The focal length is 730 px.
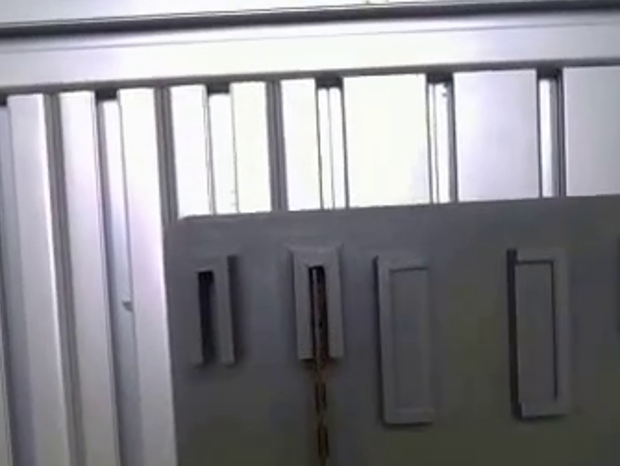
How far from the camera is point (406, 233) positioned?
0.837ft

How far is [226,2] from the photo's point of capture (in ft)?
0.874

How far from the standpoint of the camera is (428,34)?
268 mm

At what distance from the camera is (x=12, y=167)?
0.873 feet

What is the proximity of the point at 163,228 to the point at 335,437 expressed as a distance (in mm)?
96

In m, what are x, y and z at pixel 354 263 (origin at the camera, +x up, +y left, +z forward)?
(-0.011, -0.015, 0.254)

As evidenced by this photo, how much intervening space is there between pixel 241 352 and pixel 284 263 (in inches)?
1.36

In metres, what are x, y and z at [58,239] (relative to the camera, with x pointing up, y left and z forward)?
(-0.003, 0.091, 0.264)

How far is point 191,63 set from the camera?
0.266 meters

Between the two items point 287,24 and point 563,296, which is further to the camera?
point 287,24

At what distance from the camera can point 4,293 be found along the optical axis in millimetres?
263

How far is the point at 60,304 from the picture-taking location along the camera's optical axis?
262 mm

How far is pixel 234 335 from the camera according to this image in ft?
0.831

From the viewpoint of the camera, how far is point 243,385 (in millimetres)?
253

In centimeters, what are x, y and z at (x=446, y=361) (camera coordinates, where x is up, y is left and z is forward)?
(-4.5, -4.8, 25.4)

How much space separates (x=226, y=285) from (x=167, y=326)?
4.0cm

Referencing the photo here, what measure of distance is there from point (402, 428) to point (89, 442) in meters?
0.114

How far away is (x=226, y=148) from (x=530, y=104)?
0.358 feet

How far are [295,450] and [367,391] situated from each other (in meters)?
0.033
